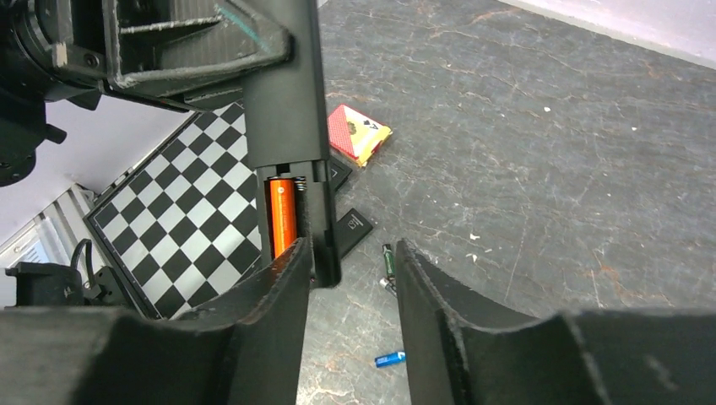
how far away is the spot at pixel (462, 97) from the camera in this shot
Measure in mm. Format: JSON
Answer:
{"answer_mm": 514}
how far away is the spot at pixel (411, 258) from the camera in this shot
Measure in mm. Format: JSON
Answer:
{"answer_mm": 117}
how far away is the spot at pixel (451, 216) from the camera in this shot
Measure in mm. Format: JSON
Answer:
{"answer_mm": 440}
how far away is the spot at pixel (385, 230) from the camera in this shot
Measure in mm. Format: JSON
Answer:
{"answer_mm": 453}
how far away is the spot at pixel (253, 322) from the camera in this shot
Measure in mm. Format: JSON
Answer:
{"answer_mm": 69}
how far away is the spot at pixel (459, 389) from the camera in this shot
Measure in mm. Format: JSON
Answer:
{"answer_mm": 61}
